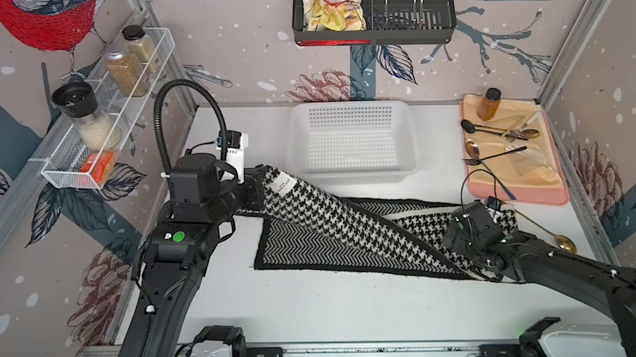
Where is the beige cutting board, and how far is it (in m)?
(516, 145), 1.113 m
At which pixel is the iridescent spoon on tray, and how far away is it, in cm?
(526, 132), 113.3 cm
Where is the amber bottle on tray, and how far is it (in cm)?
(487, 107), 114.6 cm
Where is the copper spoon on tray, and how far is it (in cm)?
(471, 147), 108.1 cm
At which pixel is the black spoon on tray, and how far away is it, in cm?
(467, 126), 115.0 cm
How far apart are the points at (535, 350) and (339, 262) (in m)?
0.432
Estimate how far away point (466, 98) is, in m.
1.222
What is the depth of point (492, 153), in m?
1.094
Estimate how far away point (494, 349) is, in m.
0.762
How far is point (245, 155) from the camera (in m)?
0.659
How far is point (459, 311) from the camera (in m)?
0.830
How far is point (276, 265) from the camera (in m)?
0.889
